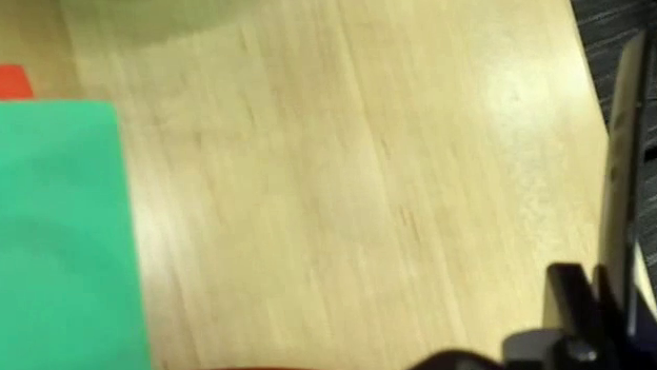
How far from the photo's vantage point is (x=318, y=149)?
25.4 centimetres

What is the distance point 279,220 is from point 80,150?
98mm

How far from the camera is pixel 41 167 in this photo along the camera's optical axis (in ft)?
0.492

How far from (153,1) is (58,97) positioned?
4.1cm

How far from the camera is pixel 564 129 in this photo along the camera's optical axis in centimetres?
28.6

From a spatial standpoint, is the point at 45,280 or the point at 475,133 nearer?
the point at 45,280

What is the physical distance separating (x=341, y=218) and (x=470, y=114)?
63 millimetres

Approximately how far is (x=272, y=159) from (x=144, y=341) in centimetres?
10.7

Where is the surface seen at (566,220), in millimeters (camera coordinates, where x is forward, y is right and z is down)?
(277, 88, 13)

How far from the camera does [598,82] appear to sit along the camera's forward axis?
5.318ft

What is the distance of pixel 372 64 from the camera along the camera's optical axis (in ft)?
0.877

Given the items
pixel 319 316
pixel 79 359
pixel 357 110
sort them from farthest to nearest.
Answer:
pixel 357 110 → pixel 319 316 → pixel 79 359

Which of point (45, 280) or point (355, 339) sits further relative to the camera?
point (355, 339)

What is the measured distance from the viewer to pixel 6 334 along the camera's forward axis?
0.142 m

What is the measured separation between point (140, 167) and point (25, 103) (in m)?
0.086

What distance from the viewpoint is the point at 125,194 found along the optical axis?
154 millimetres

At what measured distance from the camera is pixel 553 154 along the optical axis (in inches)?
11.09

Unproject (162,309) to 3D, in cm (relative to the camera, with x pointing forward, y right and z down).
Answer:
(22.9, -4.6, 3.6)

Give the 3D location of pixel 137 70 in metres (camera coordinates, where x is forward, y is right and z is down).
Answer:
(0.243, -0.055, -0.033)

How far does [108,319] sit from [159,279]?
0.271ft

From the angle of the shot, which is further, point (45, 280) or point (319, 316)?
point (319, 316)

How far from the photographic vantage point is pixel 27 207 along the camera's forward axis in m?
0.148

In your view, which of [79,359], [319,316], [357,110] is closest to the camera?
[79,359]
